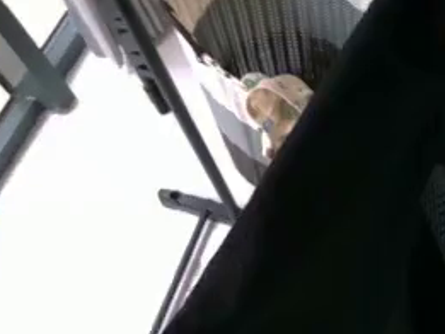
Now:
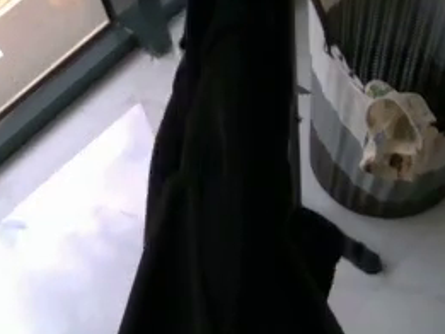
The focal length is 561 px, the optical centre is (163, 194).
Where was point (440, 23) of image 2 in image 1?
[303, 1]
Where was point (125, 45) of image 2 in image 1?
[32, 110]
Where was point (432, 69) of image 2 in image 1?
[312, 43]
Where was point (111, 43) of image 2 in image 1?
[19, 113]
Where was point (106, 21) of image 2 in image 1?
[7, 96]
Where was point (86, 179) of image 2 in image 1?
[38, 249]
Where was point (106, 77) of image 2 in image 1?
[29, 148]
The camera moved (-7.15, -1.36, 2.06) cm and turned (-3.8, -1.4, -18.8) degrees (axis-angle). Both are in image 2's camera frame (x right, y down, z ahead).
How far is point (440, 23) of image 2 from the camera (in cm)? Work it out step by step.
In image 1: (303, 1)
Lens distortion: small
With the camera's turn undone = (303, 1) rotated by (3.8, 1.4, 18.8) degrees = (383, 17)
Parallax in x = 383 - 440 = -57 px
Pixels from centre = 383 - 163 = 220 px
Depth = (focal length * move right - pixels from centre * move ahead) / parallax = (561 * (-7.15) - 220 * 2.06) / (-57) = (-4011.15 - 453.2) / (-57) = -4464.35 / (-57) = 78.3 cm
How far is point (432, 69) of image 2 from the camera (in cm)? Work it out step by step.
In image 1: (312, 43)
Lens distortion: small
With the camera's turn undone = (312, 43) rotated by (3.8, 1.4, 18.8) degrees = (377, 62)
Parallax in x = 377 - 432 = -55 px
Pixels from centre = 377 - 163 = 214 px
Depth = (focal length * move right - pixels from centre * move ahead) / parallax = (561 * (-7.15) - 214 * 2.06) / (-55) = (-4011.15 - 440.84) / (-55) = -4451.99 / (-55) = 80.9 cm
